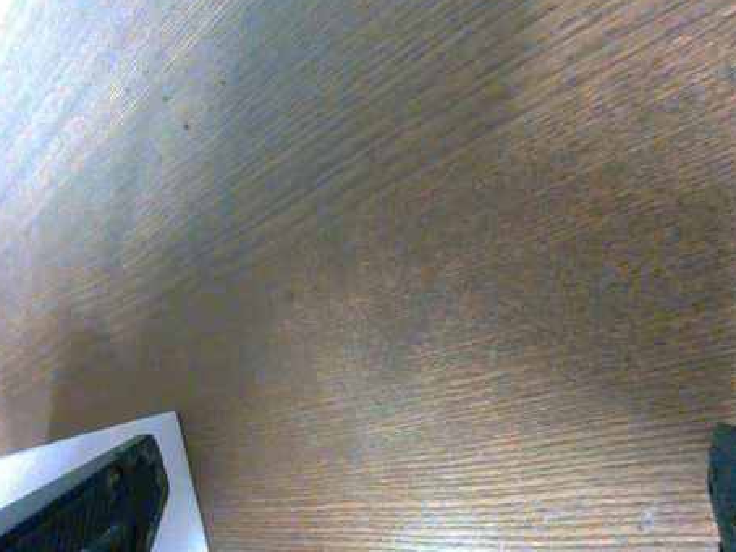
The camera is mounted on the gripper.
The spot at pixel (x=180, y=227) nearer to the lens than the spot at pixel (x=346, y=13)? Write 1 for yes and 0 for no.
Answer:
0
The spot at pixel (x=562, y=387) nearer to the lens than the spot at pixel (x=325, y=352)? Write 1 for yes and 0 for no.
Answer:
1
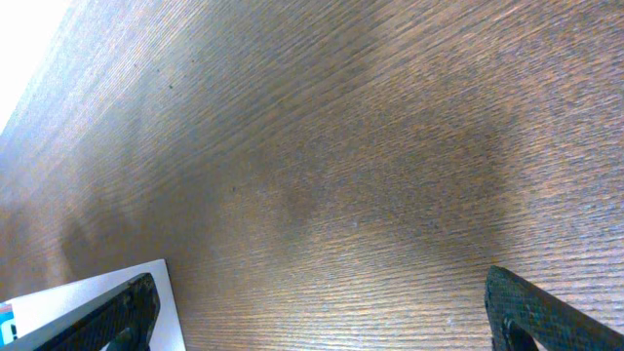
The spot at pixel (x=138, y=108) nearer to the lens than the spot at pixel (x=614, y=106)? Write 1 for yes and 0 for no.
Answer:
0
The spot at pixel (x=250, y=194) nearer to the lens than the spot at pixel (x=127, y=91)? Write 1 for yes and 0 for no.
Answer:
1
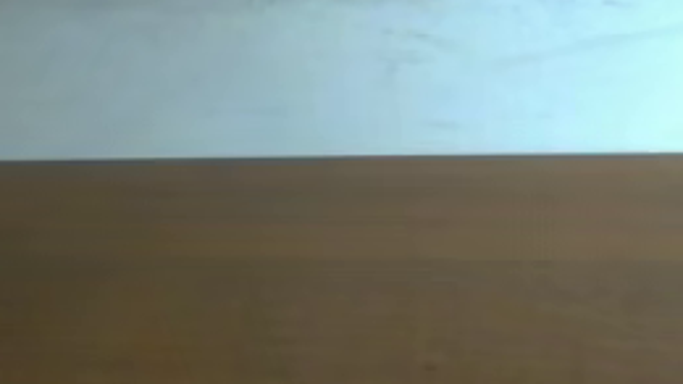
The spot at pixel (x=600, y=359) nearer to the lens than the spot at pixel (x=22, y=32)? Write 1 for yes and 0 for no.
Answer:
1
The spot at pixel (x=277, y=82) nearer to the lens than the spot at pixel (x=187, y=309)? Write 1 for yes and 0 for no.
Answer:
0
